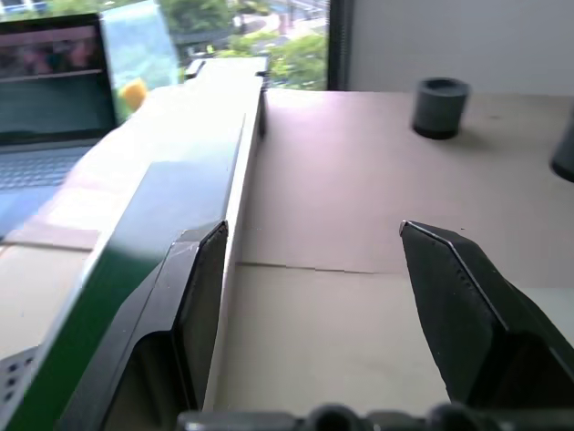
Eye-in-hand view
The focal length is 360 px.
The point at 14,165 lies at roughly 19 inches from the camera.
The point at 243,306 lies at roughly 10 inches from the camera.
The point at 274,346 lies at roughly 9 inches from the camera.
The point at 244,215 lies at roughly 12 inches from the camera.
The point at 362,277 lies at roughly 10 inches from the camera.
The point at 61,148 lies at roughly 20 inches from the camera.
